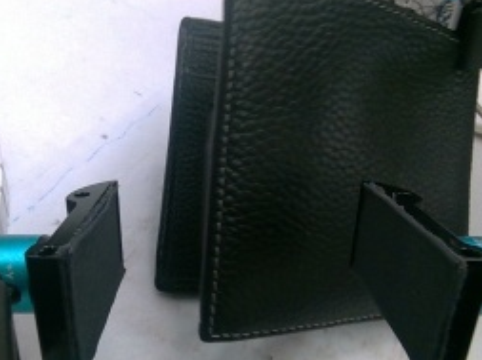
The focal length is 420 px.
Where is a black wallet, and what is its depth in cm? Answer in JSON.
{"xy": [326, 96], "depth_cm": 11.6}
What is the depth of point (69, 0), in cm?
24.3
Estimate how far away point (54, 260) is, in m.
0.069
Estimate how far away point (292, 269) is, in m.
0.117
